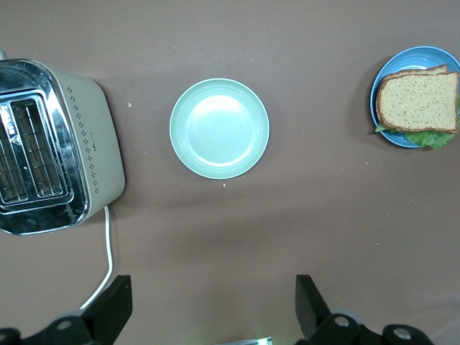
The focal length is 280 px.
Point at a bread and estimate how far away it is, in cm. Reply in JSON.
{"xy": [415, 102], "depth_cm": 54.3}
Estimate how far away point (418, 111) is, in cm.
54.3
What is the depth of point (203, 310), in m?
0.653
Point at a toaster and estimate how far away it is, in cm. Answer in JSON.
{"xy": [61, 167], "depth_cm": 39.8}
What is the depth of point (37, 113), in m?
0.414
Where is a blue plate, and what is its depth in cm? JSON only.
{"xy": [219, 129], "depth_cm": 57.2}
